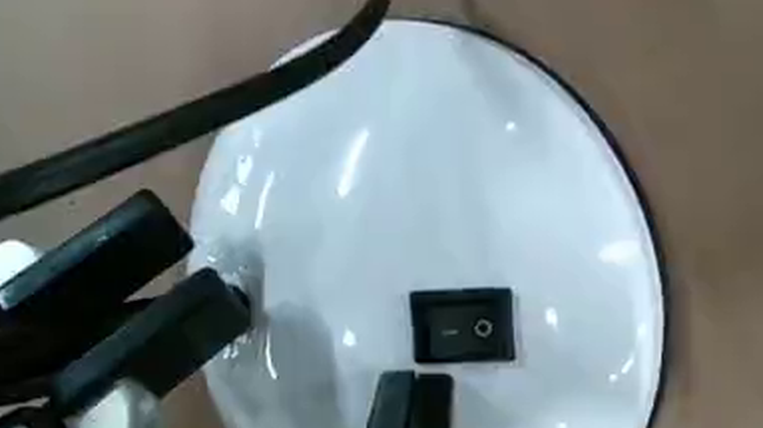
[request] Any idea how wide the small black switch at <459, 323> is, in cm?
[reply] 1.7 cm.
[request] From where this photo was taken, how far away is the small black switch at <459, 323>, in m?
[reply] 0.178 m.
